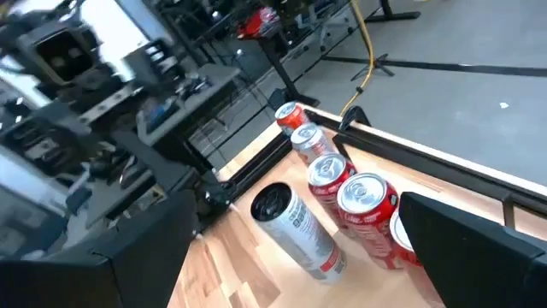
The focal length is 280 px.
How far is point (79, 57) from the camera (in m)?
0.295
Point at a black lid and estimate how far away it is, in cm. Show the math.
Pixel: (272, 199)
Edges: (254, 219), (287, 185)
Size in pixels = √((287 − 254)² + (219 − 185)²) = 47 px
Real size ≈ 5.3 cm
Distance from the camera = focal length × real size / size in pixels = 280 × 5.3 / 47 = 31.6 cm
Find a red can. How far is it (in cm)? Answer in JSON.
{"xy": [331, 169], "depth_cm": 34.9}
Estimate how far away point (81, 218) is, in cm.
265.9
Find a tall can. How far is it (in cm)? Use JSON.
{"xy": [284, 217], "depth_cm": 29.8}
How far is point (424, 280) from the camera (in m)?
0.246
